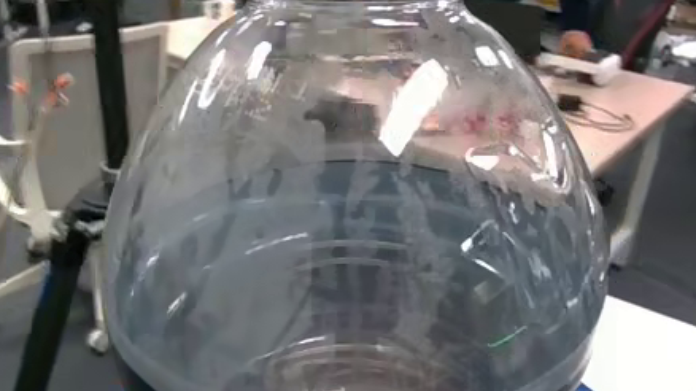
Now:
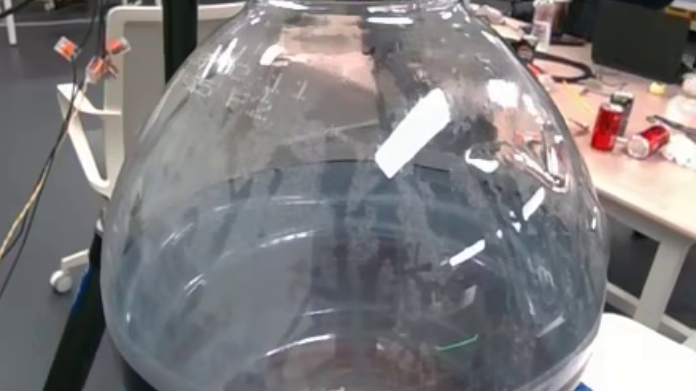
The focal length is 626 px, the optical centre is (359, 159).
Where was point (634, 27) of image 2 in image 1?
[498, 18]
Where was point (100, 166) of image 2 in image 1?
[16, 194]
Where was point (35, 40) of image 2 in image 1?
out of view
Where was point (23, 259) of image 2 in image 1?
out of view
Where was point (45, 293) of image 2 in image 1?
out of view
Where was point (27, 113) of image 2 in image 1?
out of view
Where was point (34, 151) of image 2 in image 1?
out of view
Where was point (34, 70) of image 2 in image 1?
out of view
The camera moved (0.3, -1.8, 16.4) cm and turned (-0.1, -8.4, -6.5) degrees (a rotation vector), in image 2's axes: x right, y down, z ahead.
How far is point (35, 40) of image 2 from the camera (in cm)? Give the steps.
Match in image 1: out of view, so can't triangulate
Depth by eye ≈ 414.9 cm
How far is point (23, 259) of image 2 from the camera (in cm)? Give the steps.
Match in image 1: out of view, so can't triangulate
Depth by eye ≈ 207.2 cm
